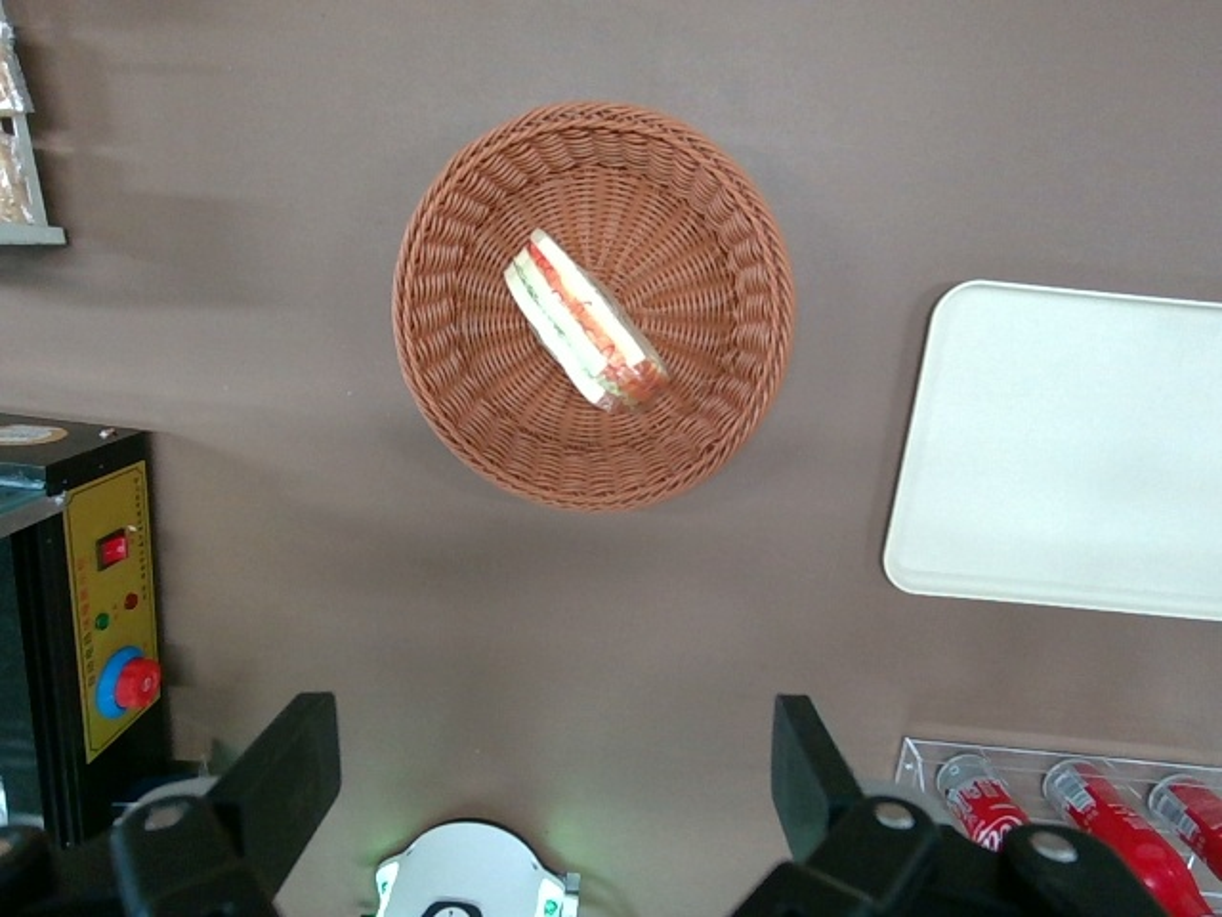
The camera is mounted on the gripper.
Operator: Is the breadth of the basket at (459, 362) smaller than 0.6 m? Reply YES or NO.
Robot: YES
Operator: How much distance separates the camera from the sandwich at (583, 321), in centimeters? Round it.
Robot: Approximately 49 cm.
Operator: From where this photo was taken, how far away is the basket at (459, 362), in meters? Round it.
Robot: Roughly 0.59 m.
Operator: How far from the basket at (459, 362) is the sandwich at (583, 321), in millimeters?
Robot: Straight line: 138 mm.
